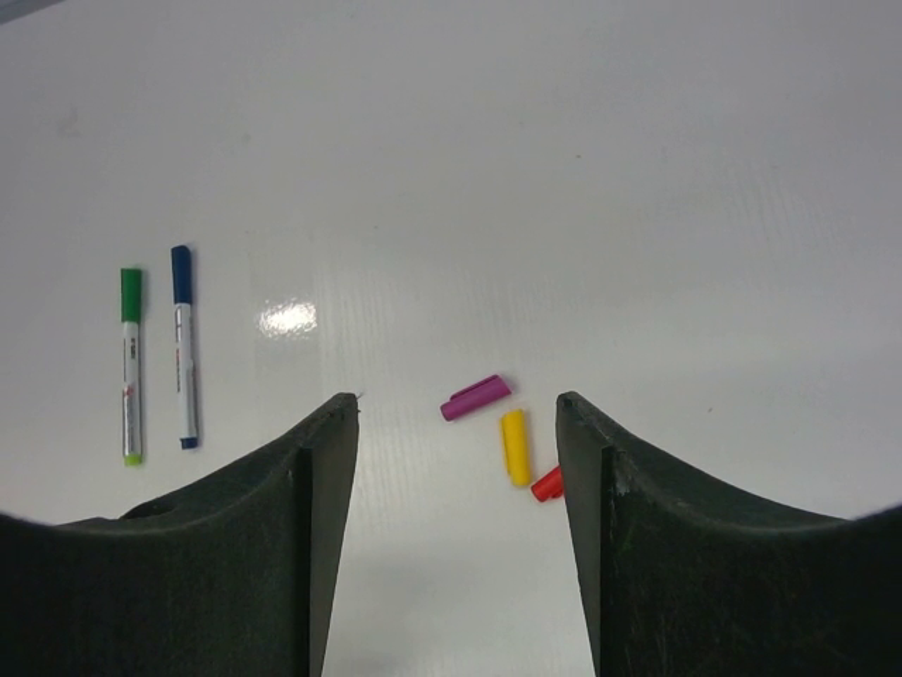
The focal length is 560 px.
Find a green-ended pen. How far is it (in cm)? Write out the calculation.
Location: (133, 452)
Edges: (131, 268), (131, 464)
Span in pixels = 464 - 268 = 196 px
Physical span ≈ 13.9 cm
Distance from the camera = focal length · physical span / span in pixels = 560 · 13.9 / 196 = 39.7 cm
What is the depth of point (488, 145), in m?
0.35
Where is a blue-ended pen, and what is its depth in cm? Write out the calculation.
Location: (183, 281)
Edges: (181, 246), (188, 447)
Span in pixels = √((188 - 181)² + (447 - 246)²) = 201 px
Physical span ≈ 14.0 cm
Distance from the camera = focal length · physical span / span in pixels = 560 · 14.0 / 201 = 39.0 cm
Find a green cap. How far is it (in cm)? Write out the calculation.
Location: (130, 274)
Edges: (131, 268), (131, 320)
Span in pixels = 320 - 268 = 52 px
Physical span ≈ 3.8 cm
Distance from the camera = focal length · physical span / span in pixels = 560 · 3.8 / 52 = 40.9 cm
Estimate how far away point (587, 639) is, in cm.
29.4
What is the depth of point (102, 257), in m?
0.41
